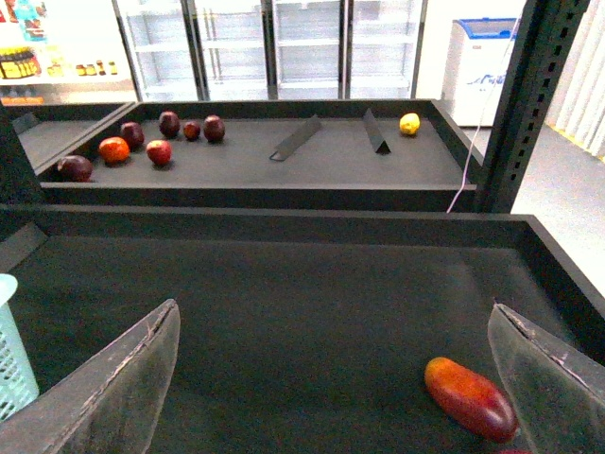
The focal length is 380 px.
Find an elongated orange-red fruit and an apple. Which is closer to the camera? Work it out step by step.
Elongated orange-red fruit: pixel (470, 398), depth ≈ 46.3 cm
Apple: pixel (159, 152), depth ≈ 112.1 cm
Depths: 46.3 < 112.1
Closer: elongated orange-red fruit
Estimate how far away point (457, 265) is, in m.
0.750
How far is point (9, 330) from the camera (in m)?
0.441
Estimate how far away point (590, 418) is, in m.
0.068
